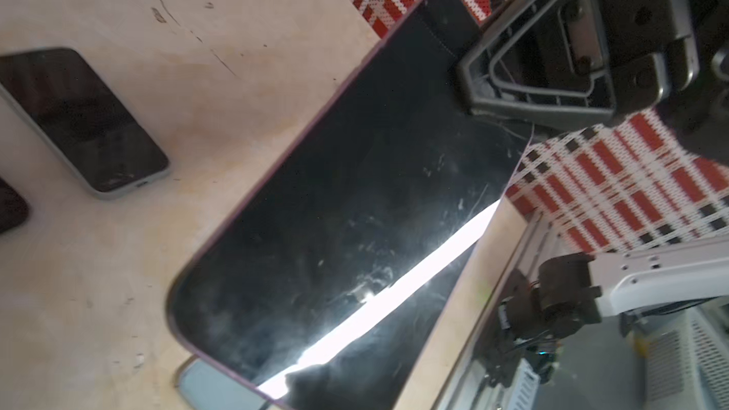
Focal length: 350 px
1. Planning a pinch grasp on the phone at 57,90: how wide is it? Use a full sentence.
To fit around the phone at 57,90, the fingers should spread 7.6 cm.
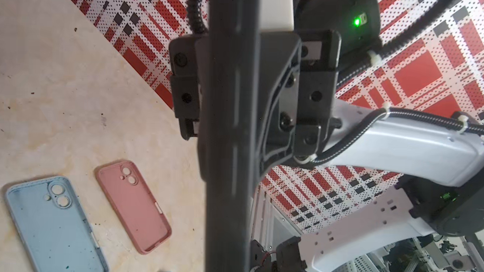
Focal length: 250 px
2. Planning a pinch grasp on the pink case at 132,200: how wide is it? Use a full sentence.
To fit around the pink case at 132,200, the fingers should spread 7.0 cm.
